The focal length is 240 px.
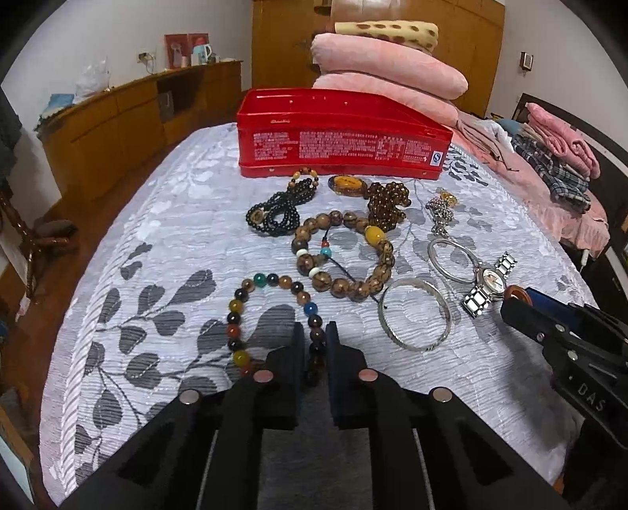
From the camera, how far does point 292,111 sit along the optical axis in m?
0.38

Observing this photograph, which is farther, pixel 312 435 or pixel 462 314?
pixel 462 314

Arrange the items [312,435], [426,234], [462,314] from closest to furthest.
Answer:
[312,435]
[462,314]
[426,234]

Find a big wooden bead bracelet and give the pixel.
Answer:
(345,255)

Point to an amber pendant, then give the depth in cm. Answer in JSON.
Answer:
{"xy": [347, 184], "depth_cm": 22.5}

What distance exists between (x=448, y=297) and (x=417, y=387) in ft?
0.23

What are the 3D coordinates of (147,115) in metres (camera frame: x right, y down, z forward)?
(-1.115, -0.958, 1.142)

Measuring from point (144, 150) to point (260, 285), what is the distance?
173.8 centimetres

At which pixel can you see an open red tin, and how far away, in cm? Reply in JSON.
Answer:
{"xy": [341, 137], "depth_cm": 21.9}

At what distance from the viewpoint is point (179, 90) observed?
1557 mm

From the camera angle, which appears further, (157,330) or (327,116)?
(327,116)

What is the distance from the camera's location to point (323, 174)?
0.25 metres

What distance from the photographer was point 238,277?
0.15m

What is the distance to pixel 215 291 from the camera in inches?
5.43

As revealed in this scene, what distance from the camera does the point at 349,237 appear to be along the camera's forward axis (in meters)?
0.18

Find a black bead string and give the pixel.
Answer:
[274, 211]

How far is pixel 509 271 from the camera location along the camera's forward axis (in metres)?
0.16

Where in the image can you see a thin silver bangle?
(452,259)

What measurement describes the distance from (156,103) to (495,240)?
6.306 feet

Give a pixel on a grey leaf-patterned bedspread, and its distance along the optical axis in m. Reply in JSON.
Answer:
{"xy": [164, 243], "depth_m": 0.162}

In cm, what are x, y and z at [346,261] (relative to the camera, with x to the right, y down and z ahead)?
(2.2, 0.4, 16.2)

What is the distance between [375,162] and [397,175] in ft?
0.12

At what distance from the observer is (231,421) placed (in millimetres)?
50
